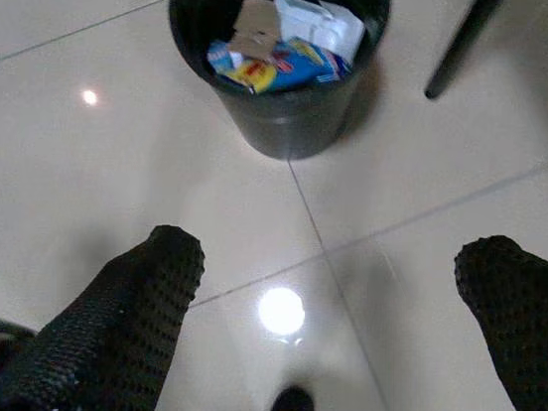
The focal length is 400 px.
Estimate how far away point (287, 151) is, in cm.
63.8
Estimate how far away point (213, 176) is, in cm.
68.9
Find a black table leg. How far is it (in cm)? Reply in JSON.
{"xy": [451, 65], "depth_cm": 60.5}
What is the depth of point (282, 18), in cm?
57.0
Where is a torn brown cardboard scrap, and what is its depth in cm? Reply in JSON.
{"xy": [257, 25], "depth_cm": 54.3}
